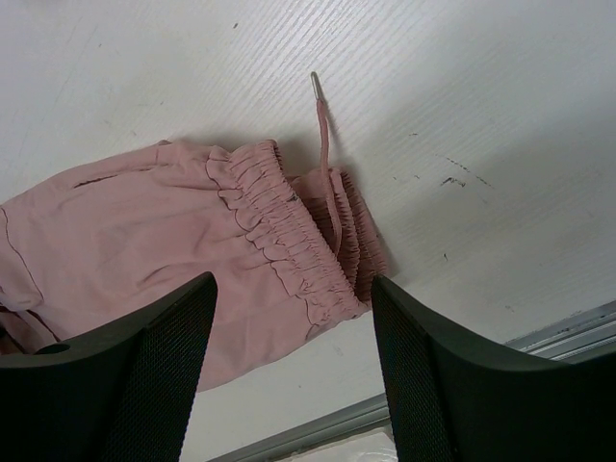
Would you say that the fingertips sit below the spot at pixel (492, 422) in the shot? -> no
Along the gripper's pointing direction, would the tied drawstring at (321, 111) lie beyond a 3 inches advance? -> yes
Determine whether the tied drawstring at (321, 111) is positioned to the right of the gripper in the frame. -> yes
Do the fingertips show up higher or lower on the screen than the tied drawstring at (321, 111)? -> lower
